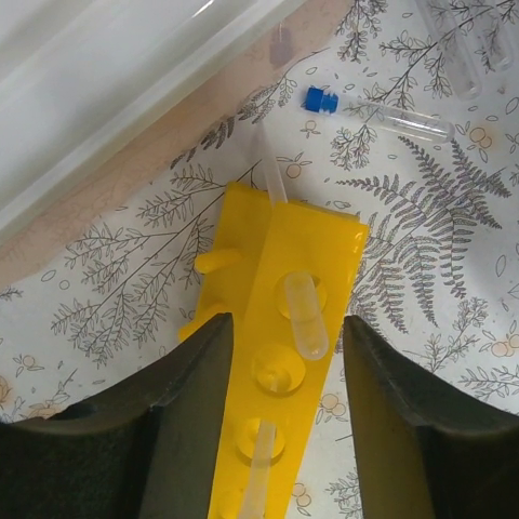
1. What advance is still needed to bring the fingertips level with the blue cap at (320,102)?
15 cm
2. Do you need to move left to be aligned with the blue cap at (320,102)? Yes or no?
no
